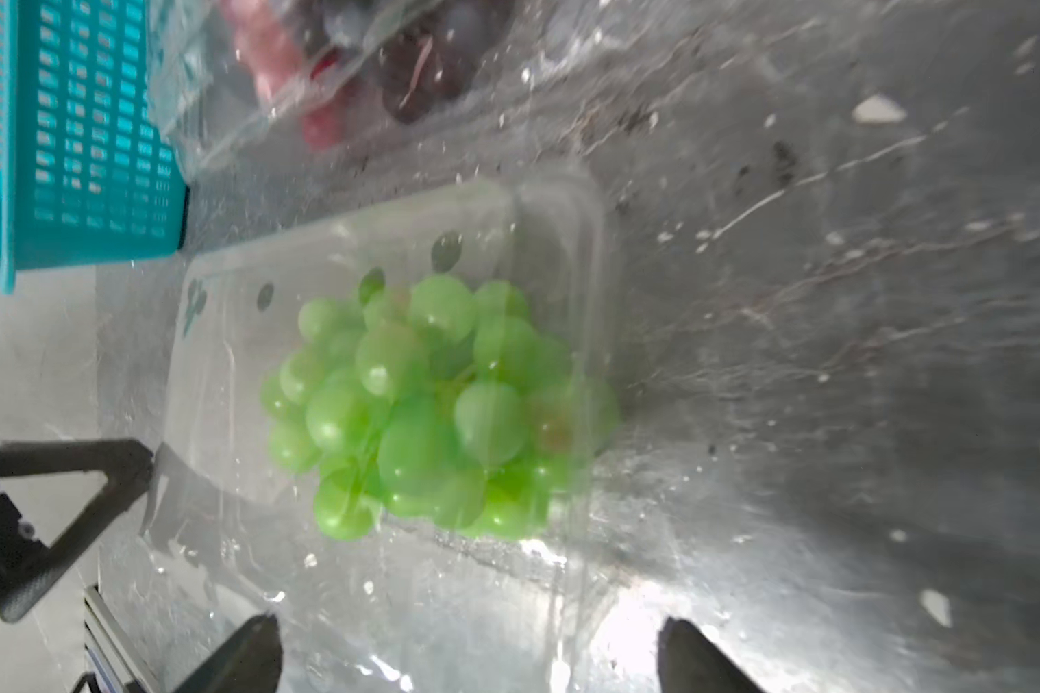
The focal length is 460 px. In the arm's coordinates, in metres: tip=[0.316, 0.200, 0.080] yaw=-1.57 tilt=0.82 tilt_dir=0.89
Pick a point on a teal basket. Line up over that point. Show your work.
Teal basket: pixel (77, 185)
Spot straight below the gripper: (615, 550)
Error right in the image ≈ -0.327 m
Error up in the image ≈ 0.167 m
Image right, in the arm's axes = (cos(yaw), sin(yaw)) = (cos(-1.57), sin(-1.57)) = (0.001, -1.000)
Image up, in the arm's axes = (-sin(yaw), cos(yaw)) = (1.000, 0.001)
Move = error right × image right + error up × image up = -0.327 × (0.001, -1.000) + 0.167 × (1.000, 0.001) = (0.167, 0.327) m
Target = tip + move = (0.316, 0.200) + (0.167, 0.327) = (0.483, 0.527) m
Length of the move = √(0.167² + 0.327²) = 0.367 m
Lined up already (within 0.02 m)? 0.367 ≥ 0.02, so no
